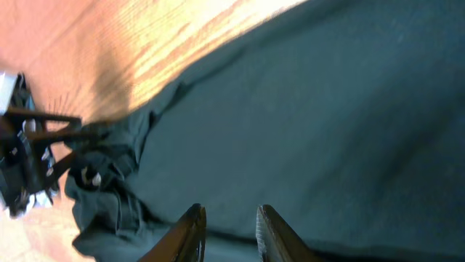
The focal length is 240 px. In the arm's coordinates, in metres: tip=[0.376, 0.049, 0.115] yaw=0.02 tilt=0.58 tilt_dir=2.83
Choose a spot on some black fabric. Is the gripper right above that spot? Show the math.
Black fabric: at (307, 124)
Spot straight below the gripper: (308, 141)
Gap right in the picture: about -0.002 m
Gap up in the picture: about 0.014 m
Picture right, in the arm's axes = (cos(yaw), sin(yaw)) = (cos(0.02), sin(0.02)) = (1.000, 0.020)
Picture up, in the arm's axes = (-sin(yaw), cos(yaw)) = (-0.020, 1.000)
Move = gap right * picture right + gap up * picture up = -0.002 * (1.000, 0.020) + 0.014 * (-0.020, 1.000) = (-0.002, 0.014) m
Goal = tip + move = (0.376, 0.049) + (-0.002, 0.014) = (0.374, 0.063) m
Distance to move = sqrt((-0.002)^2 + 0.014^2) = 0.014 m
Lined up (within 0.02 m)? 0.014 < 0.02, so yes
